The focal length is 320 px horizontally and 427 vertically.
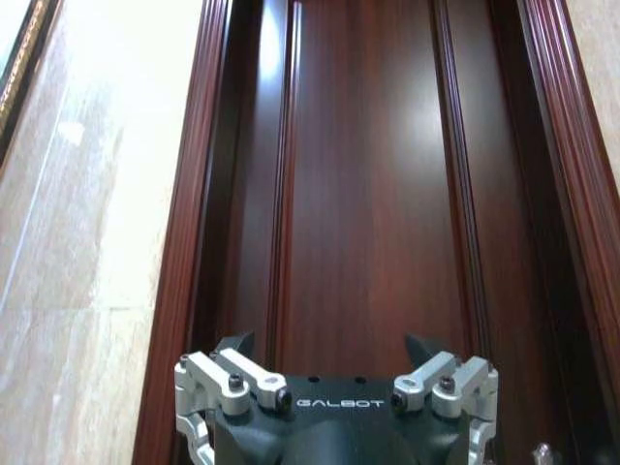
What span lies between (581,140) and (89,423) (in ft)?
3.08

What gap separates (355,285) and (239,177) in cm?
34.0

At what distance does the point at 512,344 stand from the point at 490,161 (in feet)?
0.97

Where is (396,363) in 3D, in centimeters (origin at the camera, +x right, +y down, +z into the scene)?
(16.0, 18.3, 60.6)

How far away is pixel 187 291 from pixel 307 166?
34.8cm

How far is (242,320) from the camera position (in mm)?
670

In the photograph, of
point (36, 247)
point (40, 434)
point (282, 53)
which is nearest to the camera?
point (40, 434)

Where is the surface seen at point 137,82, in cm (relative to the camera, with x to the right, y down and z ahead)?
(-40.0, -26.3, 71.2)

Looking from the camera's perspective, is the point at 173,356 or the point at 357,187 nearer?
the point at 173,356

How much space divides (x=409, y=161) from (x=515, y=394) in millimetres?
405

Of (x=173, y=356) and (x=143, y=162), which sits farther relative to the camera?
(x=143, y=162)

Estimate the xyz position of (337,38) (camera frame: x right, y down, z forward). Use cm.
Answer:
(6.5, -40.6, 85.4)

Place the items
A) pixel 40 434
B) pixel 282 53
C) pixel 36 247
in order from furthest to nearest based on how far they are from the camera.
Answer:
pixel 282 53
pixel 36 247
pixel 40 434

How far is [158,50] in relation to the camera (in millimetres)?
747

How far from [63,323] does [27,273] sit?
123mm

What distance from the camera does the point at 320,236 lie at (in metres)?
0.71

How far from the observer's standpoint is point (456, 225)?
665mm

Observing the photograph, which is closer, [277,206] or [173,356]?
[173,356]

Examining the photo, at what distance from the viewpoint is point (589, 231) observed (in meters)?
0.52

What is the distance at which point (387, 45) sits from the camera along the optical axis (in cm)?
82.3

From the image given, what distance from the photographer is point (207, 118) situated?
681 millimetres

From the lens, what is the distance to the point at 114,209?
0.65 metres

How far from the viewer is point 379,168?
0.73 metres
